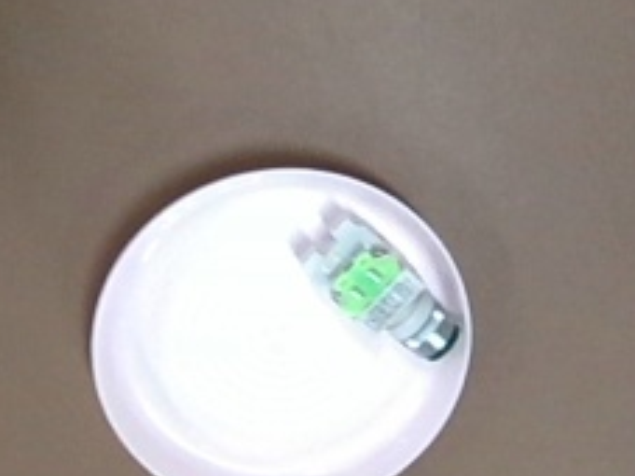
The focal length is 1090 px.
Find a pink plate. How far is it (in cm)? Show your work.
Pixel: (230, 365)
Endpoints: (90, 341), (471, 341)
Size in the image = 471 − 90 = 381 px
True size ≈ 18.6 cm
Depth = focal length × true size ÷ size in the image = 1090 × 18.6 ÷ 381 = 53.2 cm
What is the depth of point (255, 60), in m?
0.500
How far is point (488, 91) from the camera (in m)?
0.516
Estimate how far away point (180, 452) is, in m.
0.548
